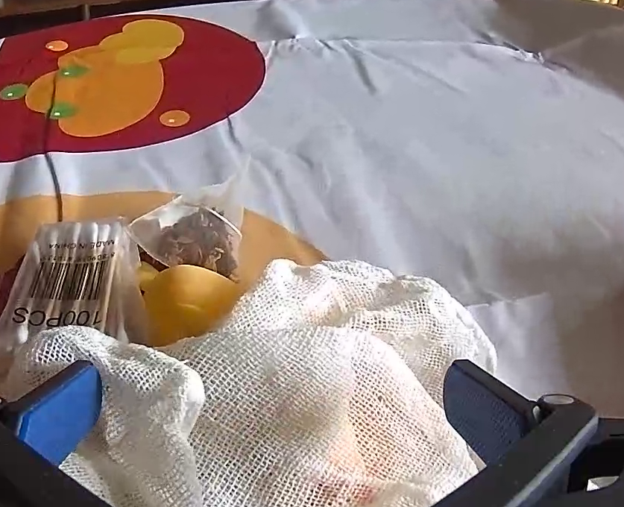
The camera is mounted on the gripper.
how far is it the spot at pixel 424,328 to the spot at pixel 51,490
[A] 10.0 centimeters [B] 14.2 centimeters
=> B
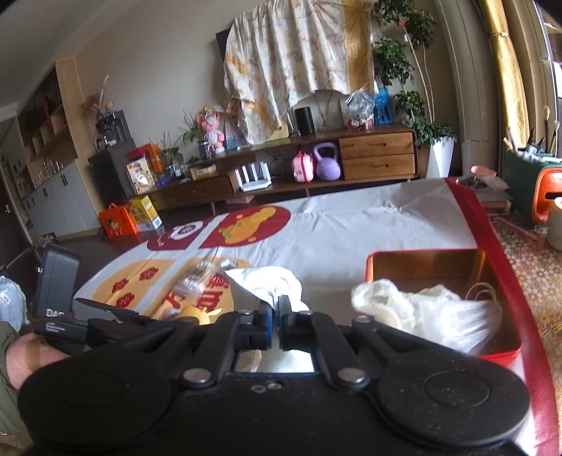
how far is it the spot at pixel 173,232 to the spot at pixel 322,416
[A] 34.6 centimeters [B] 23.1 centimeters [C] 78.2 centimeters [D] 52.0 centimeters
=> C
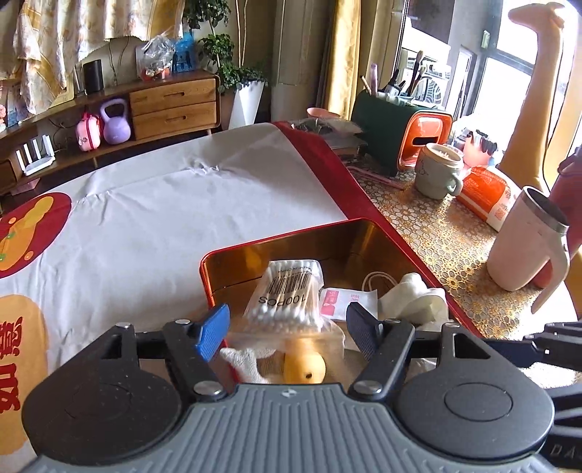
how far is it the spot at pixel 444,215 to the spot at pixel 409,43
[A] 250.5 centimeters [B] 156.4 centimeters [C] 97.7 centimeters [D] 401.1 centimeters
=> B
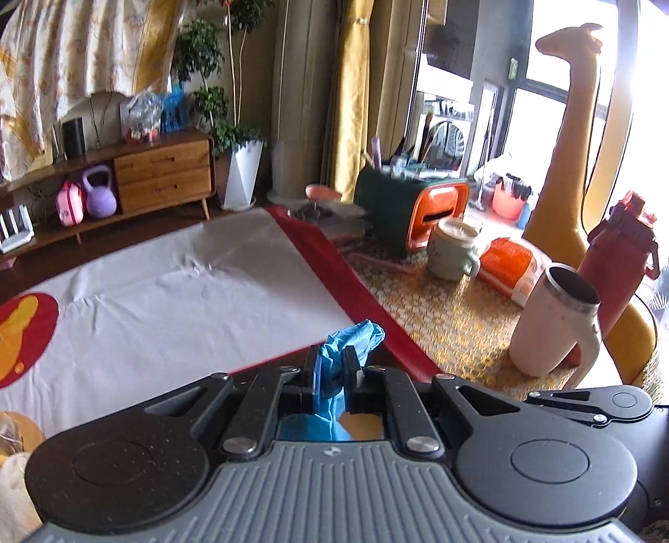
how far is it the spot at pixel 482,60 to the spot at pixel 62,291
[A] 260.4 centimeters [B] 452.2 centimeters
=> A
